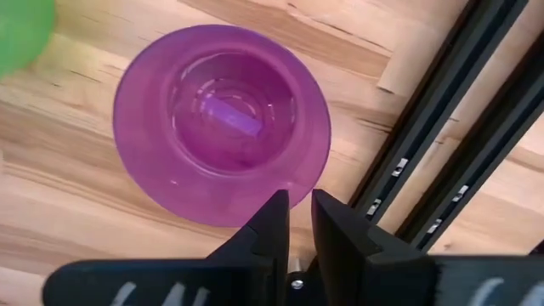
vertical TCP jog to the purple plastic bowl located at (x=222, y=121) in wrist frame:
up by 0.7 centimetres
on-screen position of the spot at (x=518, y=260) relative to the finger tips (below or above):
below
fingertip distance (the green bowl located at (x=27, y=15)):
19.9 centimetres
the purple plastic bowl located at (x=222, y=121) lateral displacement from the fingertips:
left by 5.0 centimetres
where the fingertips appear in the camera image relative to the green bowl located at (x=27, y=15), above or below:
below
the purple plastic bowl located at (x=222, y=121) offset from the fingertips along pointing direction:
9.9 centimetres
